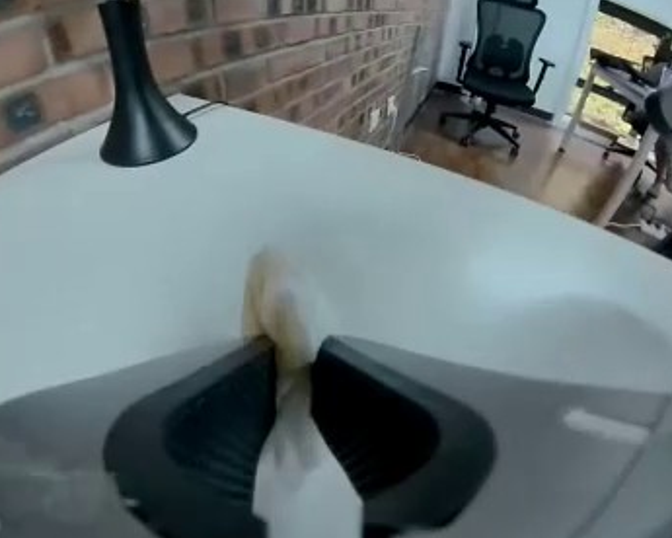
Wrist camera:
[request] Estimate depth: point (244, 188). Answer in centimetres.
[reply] It's roughly 20.1 centimeters from the lens.
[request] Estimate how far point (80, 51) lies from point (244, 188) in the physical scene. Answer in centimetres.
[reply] Approximately 24.9 centimeters.
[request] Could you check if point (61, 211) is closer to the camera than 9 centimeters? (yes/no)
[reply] no
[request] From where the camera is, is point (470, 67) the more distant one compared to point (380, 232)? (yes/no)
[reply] yes
